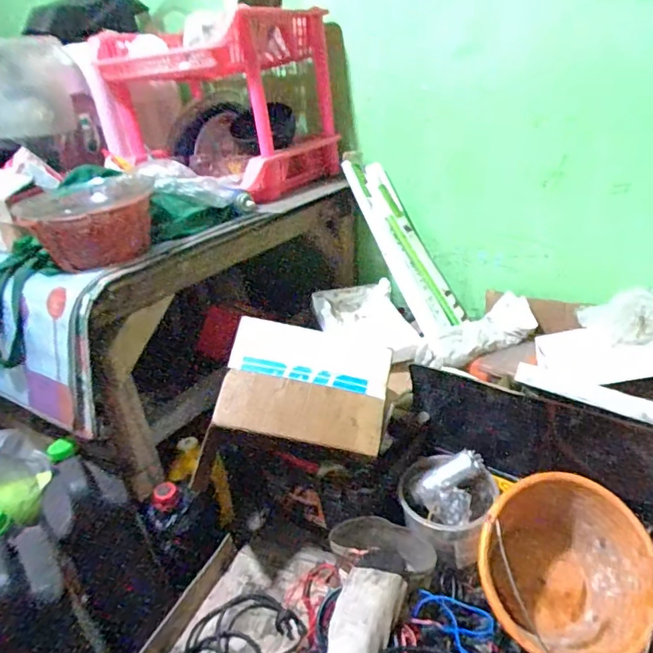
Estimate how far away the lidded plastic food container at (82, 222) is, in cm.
81.6
